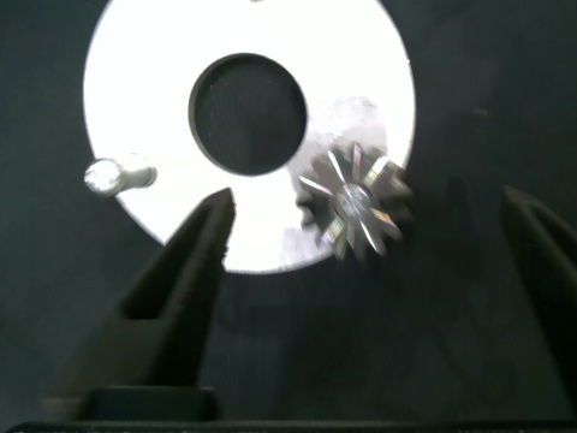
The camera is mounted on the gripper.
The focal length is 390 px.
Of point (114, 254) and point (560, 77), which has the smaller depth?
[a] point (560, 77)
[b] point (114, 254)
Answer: [a]
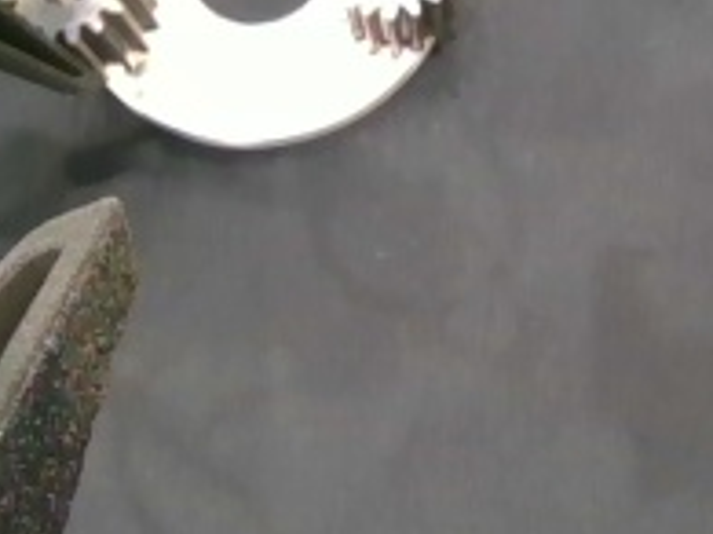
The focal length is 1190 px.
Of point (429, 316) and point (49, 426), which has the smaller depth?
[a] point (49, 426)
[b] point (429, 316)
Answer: [a]
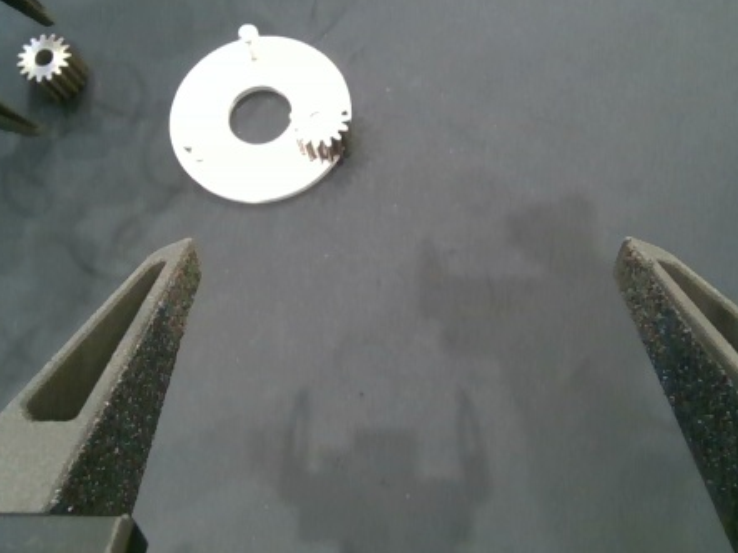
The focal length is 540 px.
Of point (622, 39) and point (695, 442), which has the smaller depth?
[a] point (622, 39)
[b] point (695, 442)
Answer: [b]
